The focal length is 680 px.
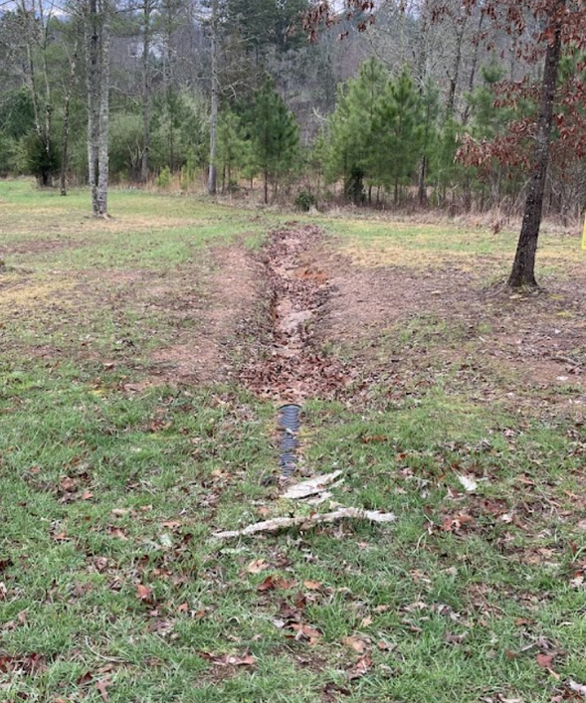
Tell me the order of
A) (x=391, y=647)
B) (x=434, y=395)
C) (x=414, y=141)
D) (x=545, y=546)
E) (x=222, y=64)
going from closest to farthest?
(x=391, y=647) → (x=545, y=546) → (x=434, y=395) → (x=414, y=141) → (x=222, y=64)

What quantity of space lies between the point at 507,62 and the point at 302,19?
36584mm

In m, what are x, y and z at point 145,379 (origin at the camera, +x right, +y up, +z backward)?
(-1.45, -0.28, -6.68)

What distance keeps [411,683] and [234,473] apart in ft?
7.73

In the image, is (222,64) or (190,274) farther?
(222,64)

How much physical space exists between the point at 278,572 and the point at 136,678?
3.46 ft

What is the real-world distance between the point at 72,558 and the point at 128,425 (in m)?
1.95

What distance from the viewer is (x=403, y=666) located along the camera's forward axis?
296 cm

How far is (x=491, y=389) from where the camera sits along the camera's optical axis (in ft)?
21.1

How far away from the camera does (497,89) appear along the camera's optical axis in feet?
32.9

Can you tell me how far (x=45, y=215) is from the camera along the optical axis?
21275 mm

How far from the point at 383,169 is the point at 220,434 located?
19.7 meters

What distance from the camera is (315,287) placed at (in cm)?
1217

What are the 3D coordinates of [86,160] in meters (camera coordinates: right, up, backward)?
(-10.19, 9.37, -33.90)

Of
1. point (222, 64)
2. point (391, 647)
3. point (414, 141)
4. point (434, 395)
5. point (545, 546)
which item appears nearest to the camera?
point (391, 647)

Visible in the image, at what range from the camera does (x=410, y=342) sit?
8080 millimetres

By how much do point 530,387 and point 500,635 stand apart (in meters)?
3.57

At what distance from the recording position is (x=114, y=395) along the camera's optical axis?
619 centimetres

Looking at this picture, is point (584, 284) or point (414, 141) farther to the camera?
point (414, 141)

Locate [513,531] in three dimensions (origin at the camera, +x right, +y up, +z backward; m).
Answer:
(1.31, -1.08, -4.07)

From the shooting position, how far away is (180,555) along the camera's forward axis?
3.84m

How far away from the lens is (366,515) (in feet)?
13.9

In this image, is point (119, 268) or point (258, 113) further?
point (258, 113)
